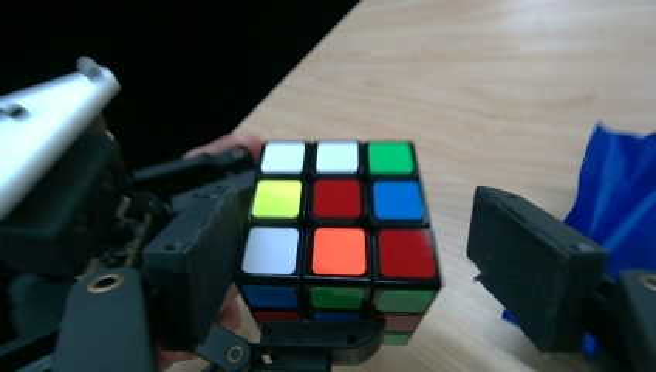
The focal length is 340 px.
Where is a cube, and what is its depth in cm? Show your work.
Position in the image: (341, 265)
Edge pixels: (248, 219), (436, 248)
Size in pixels = √((436 - 248)² + (248 - 219)²) = 190 px
Physical size ≈ 6.1 cm
Distance from the camera = focal length × physical size / size in pixels = 340 × 6.1 / 190 = 10.9 cm
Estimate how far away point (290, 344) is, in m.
0.109
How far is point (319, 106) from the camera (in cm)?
40.4
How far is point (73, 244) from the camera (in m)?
0.101
